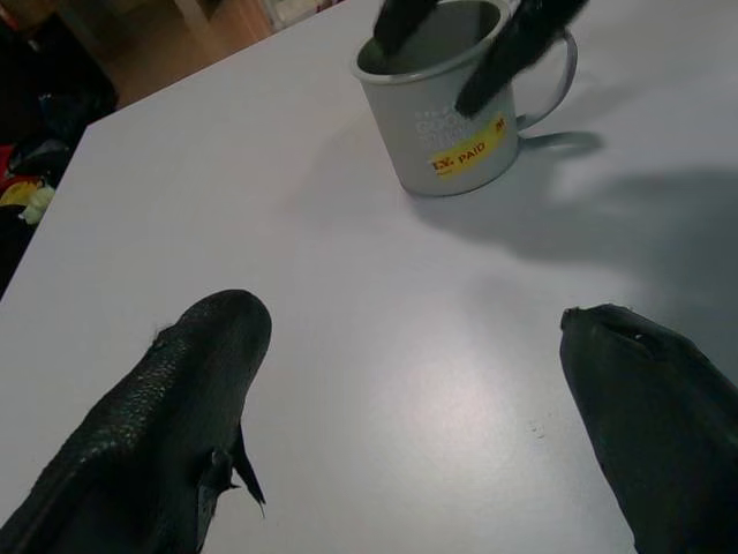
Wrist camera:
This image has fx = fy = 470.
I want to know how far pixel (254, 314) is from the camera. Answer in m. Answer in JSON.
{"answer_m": 0.095}
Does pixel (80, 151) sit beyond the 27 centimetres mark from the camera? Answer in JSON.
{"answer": true}
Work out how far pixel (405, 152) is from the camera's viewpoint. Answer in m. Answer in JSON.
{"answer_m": 0.254}
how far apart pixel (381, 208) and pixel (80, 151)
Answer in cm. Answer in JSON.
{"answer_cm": 43.5}
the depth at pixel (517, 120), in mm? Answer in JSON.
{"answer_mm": 278}
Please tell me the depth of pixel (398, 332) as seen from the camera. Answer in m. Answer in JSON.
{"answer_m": 0.225}
